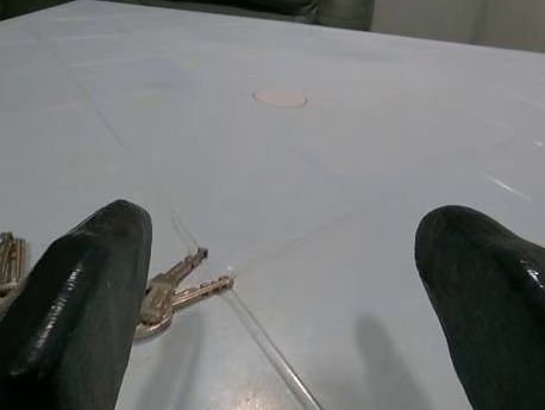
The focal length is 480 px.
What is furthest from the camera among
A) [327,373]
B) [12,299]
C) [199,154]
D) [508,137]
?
[508,137]

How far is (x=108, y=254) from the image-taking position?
73mm

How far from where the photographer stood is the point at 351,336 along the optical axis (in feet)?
0.637

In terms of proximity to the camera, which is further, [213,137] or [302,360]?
[213,137]

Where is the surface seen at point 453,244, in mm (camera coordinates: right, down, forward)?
(33, 7, 91)

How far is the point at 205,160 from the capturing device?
0.314m

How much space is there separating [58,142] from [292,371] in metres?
0.223

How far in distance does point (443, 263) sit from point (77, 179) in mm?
229

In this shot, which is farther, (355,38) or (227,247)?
(355,38)

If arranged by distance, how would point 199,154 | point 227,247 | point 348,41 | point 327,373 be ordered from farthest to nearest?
point 348,41
point 199,154
point 227,247
point 327,373

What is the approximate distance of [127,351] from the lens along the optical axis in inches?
3.38

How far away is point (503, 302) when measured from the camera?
0.073 m

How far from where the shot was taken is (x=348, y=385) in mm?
174

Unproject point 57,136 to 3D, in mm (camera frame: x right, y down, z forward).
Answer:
(-144, -46, 317)

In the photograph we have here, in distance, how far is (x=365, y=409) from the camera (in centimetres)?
16.6

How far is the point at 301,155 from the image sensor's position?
0.338 m

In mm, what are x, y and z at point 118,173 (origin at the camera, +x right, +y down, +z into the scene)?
(-91, -19, 283)

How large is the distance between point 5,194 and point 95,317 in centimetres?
21.5

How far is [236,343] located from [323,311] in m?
0.042

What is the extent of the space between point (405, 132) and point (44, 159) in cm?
27.4

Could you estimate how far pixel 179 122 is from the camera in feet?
1.196

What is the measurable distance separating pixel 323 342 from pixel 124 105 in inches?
10.66

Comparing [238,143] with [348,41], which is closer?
[238,143]
